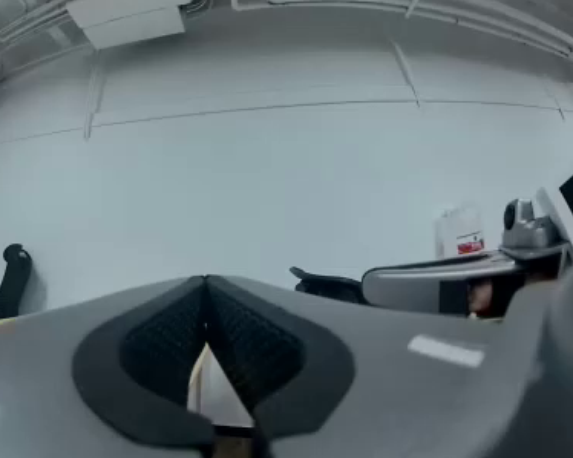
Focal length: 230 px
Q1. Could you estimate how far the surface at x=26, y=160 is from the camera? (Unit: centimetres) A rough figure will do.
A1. 119 cm, roughly.

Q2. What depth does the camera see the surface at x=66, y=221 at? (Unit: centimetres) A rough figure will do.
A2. 125 cm or so.

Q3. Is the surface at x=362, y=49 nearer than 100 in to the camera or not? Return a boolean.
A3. true

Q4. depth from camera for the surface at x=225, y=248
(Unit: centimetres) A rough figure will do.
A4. 143 cm, roughly.

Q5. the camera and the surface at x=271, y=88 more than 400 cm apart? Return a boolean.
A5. false

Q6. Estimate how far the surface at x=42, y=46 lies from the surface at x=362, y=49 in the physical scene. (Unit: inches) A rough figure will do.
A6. Around 135 in.

